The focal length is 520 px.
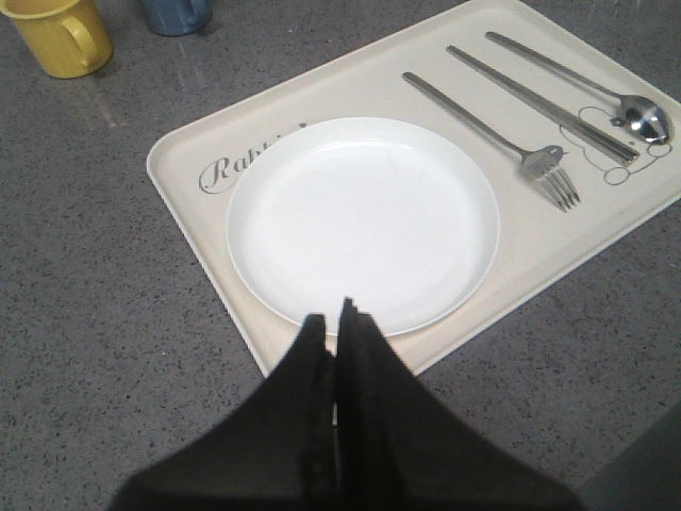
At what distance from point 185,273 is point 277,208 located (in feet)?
0.257

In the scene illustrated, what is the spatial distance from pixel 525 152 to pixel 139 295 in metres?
0.296

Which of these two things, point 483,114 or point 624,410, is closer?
point 624,410

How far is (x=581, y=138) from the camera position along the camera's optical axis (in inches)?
16.01

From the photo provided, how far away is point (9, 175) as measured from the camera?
1.372ft

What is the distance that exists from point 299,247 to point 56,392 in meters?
0.170

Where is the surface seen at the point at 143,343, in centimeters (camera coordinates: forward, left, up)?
(32.8, 12.4, -6.9)

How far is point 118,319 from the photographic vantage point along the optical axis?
338 mm

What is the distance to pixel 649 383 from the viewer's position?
29.8 centimetres

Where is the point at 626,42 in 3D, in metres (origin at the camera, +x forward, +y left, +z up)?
(0.472, -0.256, 0.170)

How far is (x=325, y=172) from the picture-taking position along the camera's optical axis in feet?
1.305

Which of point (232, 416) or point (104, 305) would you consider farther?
point (104, 305)

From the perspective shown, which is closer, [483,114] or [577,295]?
[577,295]

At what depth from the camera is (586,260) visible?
0.344 metres

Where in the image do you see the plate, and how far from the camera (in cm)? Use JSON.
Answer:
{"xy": [361, 218], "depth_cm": 37.1}

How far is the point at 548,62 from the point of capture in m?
0.458

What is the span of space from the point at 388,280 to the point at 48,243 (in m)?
0.244

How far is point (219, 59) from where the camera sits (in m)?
0.493
